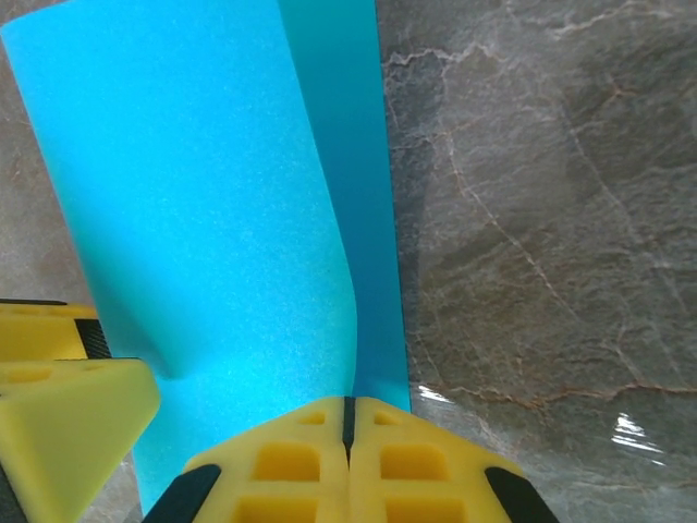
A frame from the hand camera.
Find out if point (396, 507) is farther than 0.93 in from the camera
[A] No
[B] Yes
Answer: B
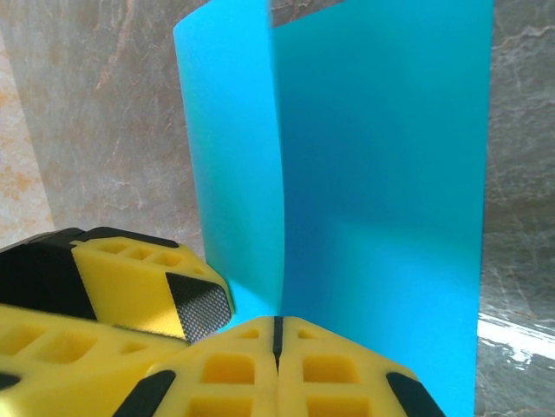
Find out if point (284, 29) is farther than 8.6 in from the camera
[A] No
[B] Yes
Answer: A
